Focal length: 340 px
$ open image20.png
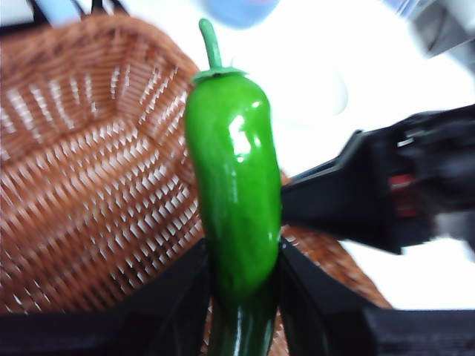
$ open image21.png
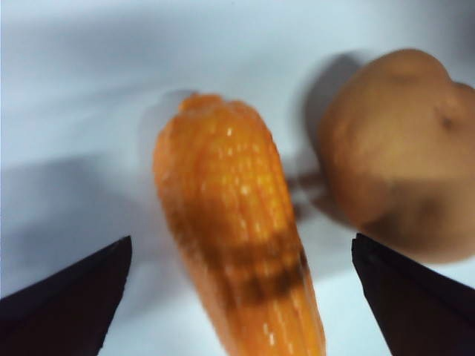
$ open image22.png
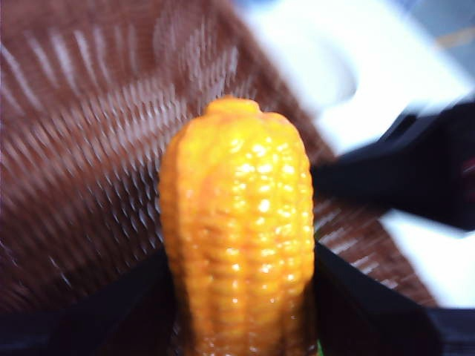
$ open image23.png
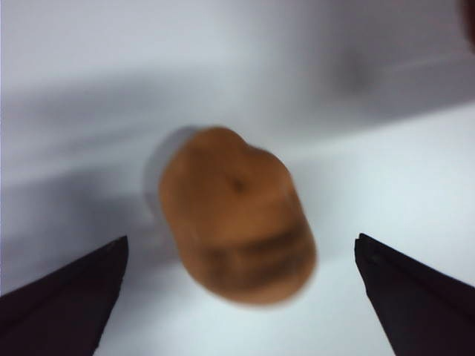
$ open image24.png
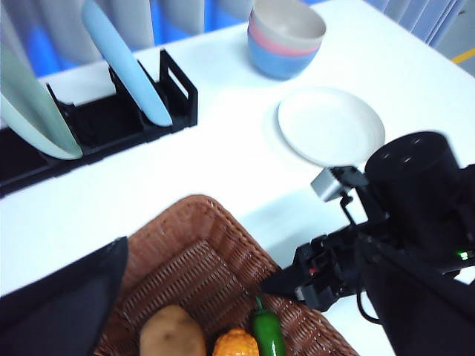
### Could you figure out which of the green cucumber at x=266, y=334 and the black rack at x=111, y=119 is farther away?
black rack

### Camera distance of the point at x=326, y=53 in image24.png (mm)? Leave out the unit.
787

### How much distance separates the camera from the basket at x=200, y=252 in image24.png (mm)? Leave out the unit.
453

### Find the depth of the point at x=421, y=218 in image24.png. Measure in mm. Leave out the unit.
252

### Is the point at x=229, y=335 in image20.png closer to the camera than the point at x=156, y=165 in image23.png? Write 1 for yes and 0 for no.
1

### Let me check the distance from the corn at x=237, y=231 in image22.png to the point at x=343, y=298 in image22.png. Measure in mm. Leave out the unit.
40

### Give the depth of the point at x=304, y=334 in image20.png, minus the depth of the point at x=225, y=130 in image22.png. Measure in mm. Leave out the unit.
-24

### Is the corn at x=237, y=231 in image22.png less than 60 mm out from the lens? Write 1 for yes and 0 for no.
0

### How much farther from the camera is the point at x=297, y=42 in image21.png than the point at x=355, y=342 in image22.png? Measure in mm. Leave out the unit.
74

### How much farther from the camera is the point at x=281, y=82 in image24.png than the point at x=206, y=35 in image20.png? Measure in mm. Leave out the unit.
589

